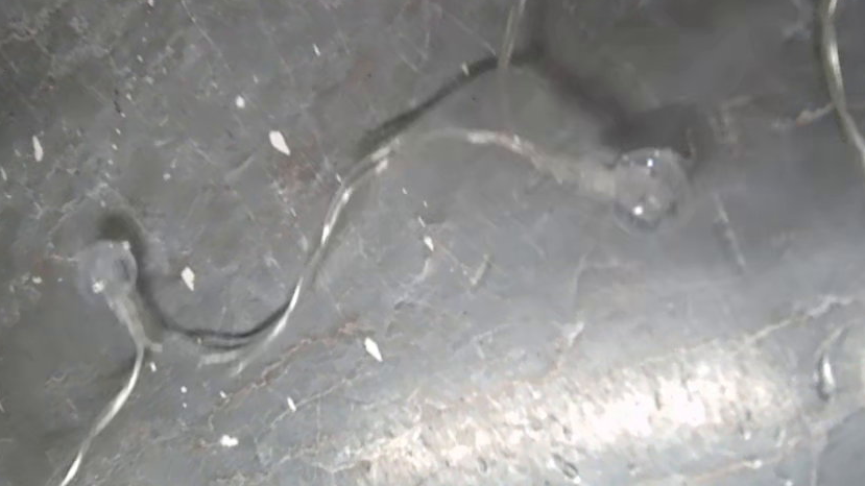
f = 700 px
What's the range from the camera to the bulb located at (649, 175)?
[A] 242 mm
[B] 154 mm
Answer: B
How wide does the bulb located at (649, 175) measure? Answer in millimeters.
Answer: 16 mm
